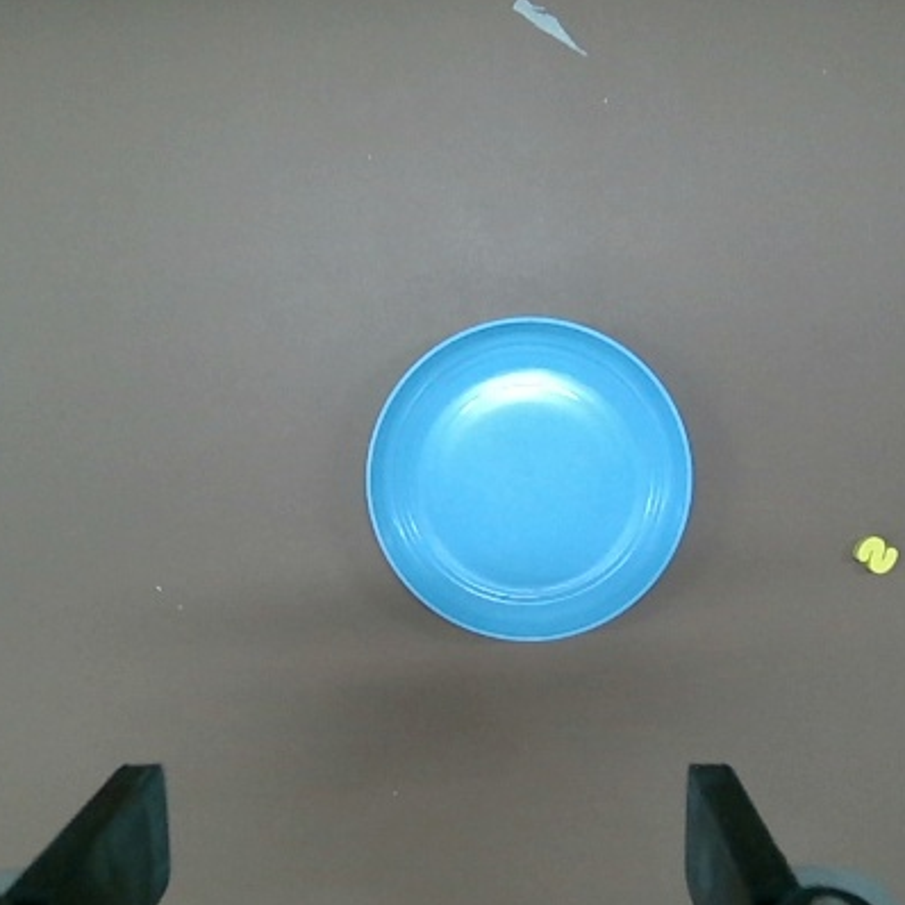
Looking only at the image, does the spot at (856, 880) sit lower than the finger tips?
yes
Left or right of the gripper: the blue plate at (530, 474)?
right
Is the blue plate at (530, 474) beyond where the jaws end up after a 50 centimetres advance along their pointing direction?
no
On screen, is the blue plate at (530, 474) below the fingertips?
no
